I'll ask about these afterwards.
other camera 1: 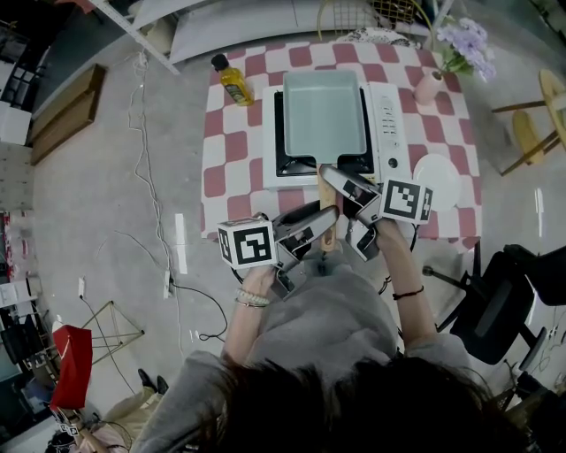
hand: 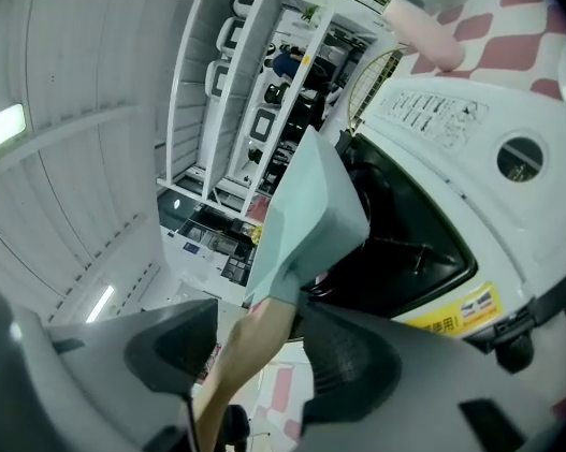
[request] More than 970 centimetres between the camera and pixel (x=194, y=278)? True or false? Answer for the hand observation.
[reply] False.
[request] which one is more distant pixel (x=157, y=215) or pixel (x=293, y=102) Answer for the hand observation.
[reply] Pixel (x=157, y=215).
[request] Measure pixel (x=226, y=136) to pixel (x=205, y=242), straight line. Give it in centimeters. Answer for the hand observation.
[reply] Approximately 471 centimetres.
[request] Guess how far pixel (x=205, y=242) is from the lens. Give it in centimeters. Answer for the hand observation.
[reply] Approximately 521 centimetres.
